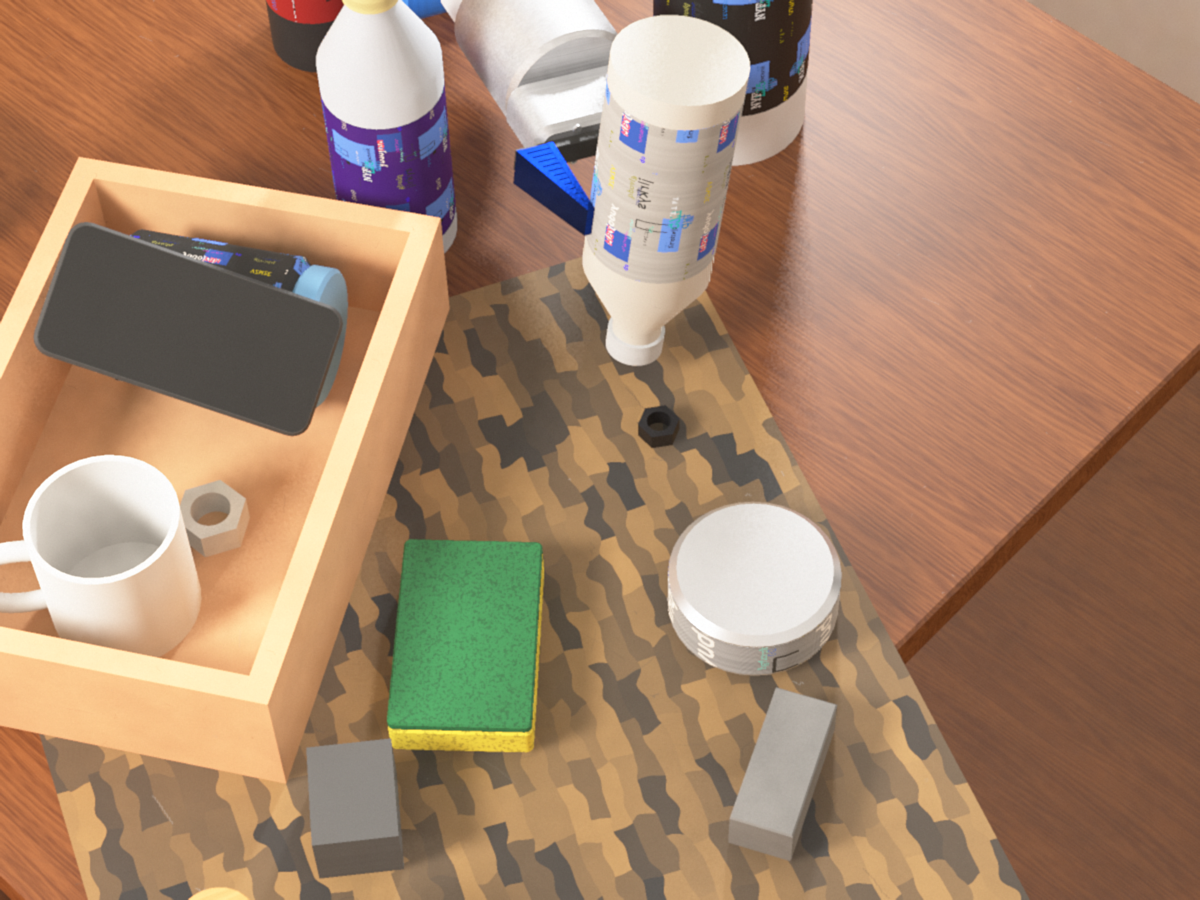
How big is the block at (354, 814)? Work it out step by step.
Actual span ≈ 6.1 cm
Edge pixels: (349, 743), (359, 873)
Span in pixels = √((359 - 349)² + (873 - 743)²) = 130 px
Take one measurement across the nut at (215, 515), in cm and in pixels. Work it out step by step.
Actual span ≈ 3.6 cm
Edge pixels: (207, 483), (224, 550)
Span in pixels = √((224 - 207)² + (550 - 483)²) = 69 px
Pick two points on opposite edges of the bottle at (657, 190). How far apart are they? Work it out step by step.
Actual span ≈ 6.5 cm
Edge pixels: (593, 179), (724, 202)
Span in pixels = √((724 - 593)² + (202 - 179)²) = 133 px
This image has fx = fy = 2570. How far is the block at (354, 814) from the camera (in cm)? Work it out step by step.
Depth = focal length × actual span / span in pixels = 2570 × 6.1 / 130 = 120.6 cm
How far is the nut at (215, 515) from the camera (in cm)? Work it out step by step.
Depth = focal length × actual span / span in pixels = 2570 × 3.6 / 69 = 134.1 cm
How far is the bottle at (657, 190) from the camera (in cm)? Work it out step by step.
Depth = focal length × actual span / span in pixels = 2570 × 6.5 / 133 = 125.6 cm
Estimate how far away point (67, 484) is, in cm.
125.4
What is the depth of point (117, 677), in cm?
118.6
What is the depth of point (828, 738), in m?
1.226
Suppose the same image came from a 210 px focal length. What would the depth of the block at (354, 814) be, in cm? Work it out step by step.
Depth = focal length × actual span / span in pixels = 210 × 6.1 / 130 = 9.9 cm
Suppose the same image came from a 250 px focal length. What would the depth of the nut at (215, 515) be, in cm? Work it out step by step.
Depth = focal length × actual span / span in pixels = 250 × 3.6 / 69 = 13.0 cm
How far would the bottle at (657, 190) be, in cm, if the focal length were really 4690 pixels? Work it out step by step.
Depth = focal length × actual span / span in pixels = 4690 × 6.5 / 133 = 229.2 cm
